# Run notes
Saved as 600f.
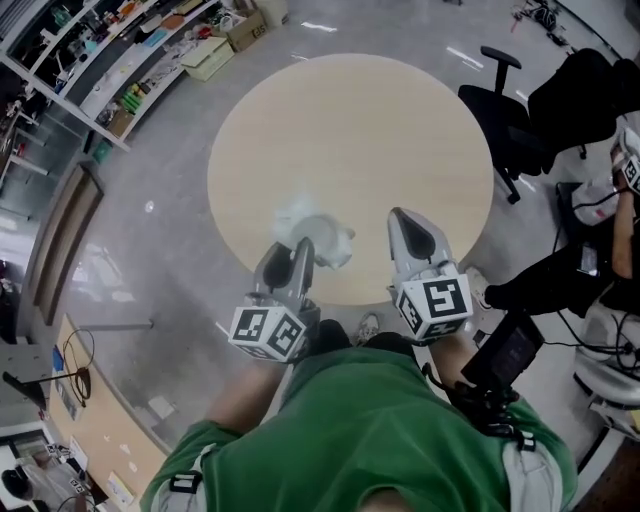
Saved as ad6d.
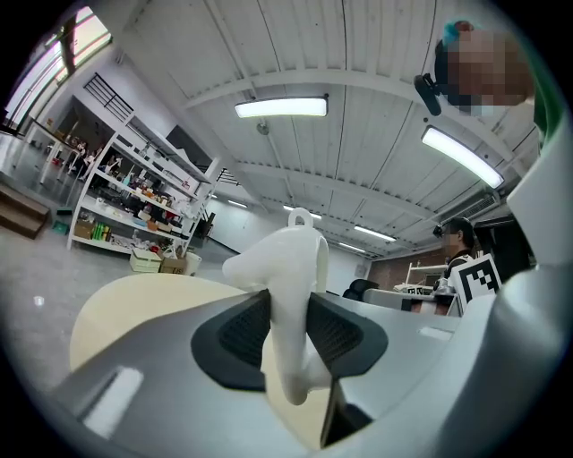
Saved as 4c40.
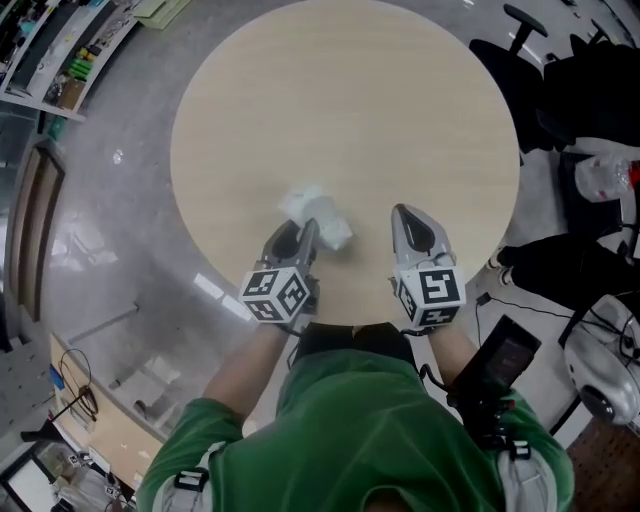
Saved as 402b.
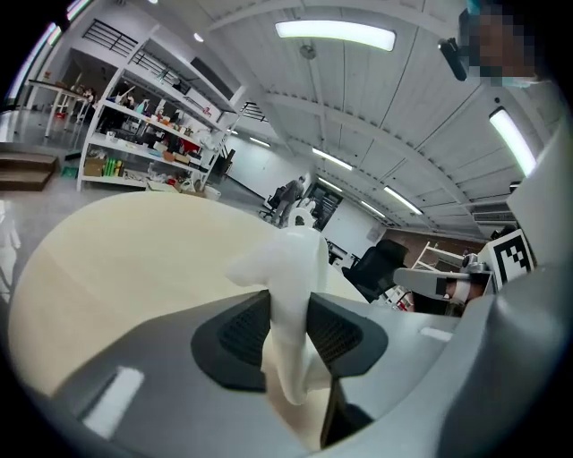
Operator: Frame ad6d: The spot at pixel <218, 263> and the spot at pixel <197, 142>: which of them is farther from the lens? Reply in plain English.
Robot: The spot at pixel <197, 142> is the more distant one.
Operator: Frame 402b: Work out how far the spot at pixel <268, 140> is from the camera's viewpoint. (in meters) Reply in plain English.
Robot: Depth: 4.90 metres.
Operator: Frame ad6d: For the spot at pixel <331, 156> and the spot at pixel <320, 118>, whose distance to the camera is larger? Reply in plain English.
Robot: The spot at pixel <331, 156> lies farther out.
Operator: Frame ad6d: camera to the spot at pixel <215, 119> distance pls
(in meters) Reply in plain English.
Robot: Roughly 2.06 metres from the viewpoint.
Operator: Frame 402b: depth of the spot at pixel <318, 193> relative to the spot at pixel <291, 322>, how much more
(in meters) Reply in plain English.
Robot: That's about 5.24 metres.
